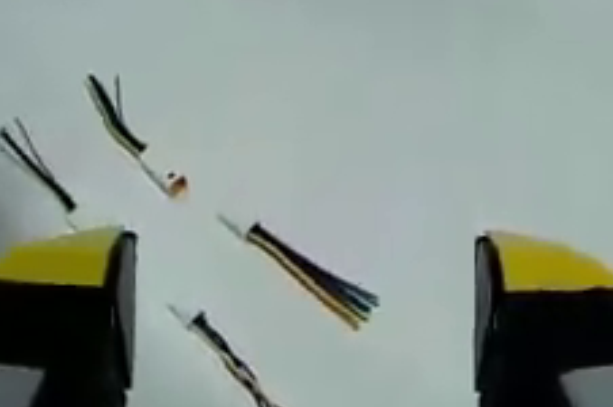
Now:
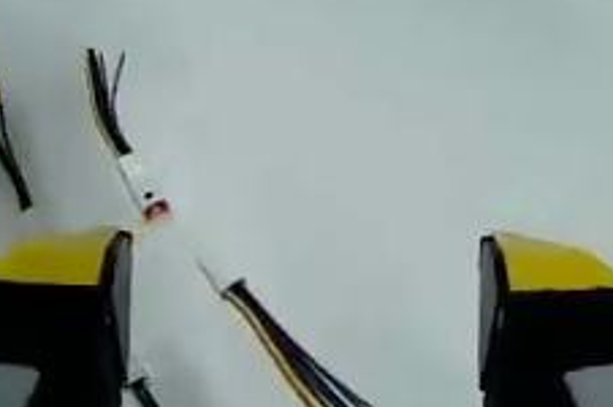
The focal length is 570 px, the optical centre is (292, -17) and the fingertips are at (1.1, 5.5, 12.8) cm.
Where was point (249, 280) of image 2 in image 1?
[264, 222]
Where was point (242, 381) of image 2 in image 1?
[275, 297]
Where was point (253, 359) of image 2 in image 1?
[278, 279]
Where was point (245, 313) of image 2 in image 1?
[266, 247]
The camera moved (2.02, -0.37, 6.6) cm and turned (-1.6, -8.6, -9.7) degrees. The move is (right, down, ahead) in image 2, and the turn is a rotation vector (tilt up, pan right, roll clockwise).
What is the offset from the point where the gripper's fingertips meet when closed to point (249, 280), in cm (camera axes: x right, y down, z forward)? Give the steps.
In image 1: (264, 222)
Lens distortion: too large to triangulate
Depth by eye ≈ 18.3 cm
Right of the camera ≈ -1.5 cm
Down from the camera ≈ 10.6 cm
From the fingertips = (right, down, depth) − fingertips = (-1.5, 10.6, 18.3) − (1.1, 5.5, 12.8) = (-2.6, 5.1, 5.5) cm
Between the fingers? no
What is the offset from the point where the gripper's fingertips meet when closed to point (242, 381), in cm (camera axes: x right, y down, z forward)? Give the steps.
In image 1: (275, 297)
Lens distortion: too large to triangulate
Depth by eye ≈ 15.4 cm
Right of the camera ≈ -1.7 cm
Down from the camera ≈ 13.1 cm
From the fingertips = (right, down, depth) − fingertips = (-1.7, 13.1, 15.4) − (1.1, 5.5, 12.8) = (-2.8, 7.6, 2.6) cm
Between the fingers? no
